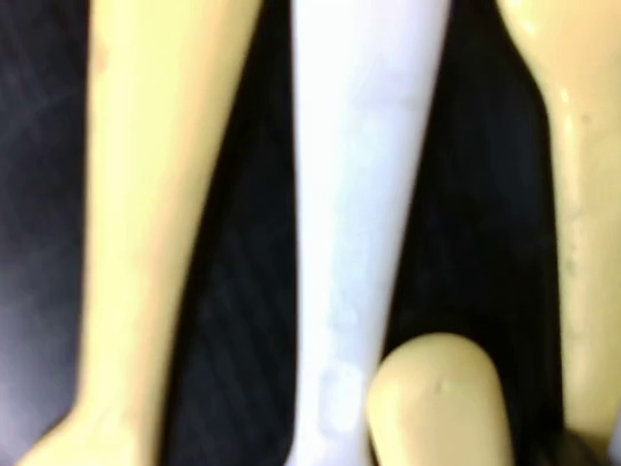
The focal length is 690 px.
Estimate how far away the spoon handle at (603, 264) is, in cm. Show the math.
True size ≈ 5.2 cm
Endpoints: (595, 105), (612, 428)
Size in pixels = √((612 − 595)² + (428 − 105)²) = 323 px
Distance = focal length × true size / size in pixels = 690 × 5.2 / 323 = 11.1 cm
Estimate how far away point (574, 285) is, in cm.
11.0
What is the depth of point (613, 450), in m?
0.11
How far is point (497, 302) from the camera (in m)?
0.11
